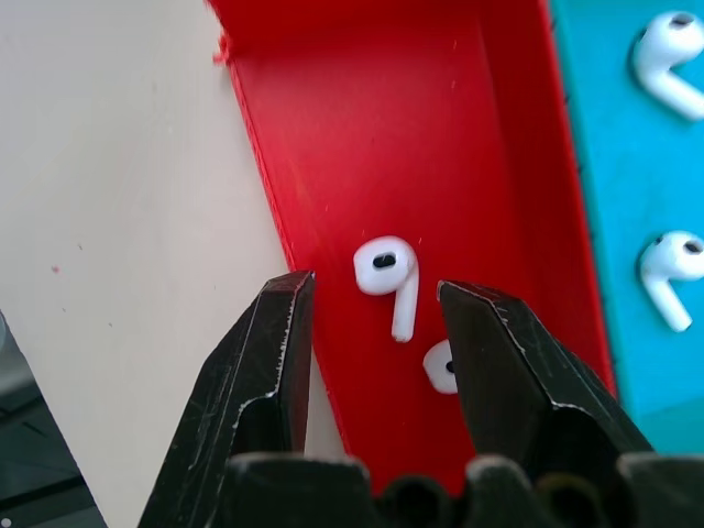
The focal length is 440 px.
Find the distance between the earbuds at (387, 282) and the camera. Use millimeters.
Maybe 121 mm.

How do the surface at (471, 321) and the surface at (579, 322) compare, which is closer to the camera?
Should be the surface at (471, 321).

Depth reading at the surface at (293, 169)? Use millimeters.
I'd estimate 126 mm.

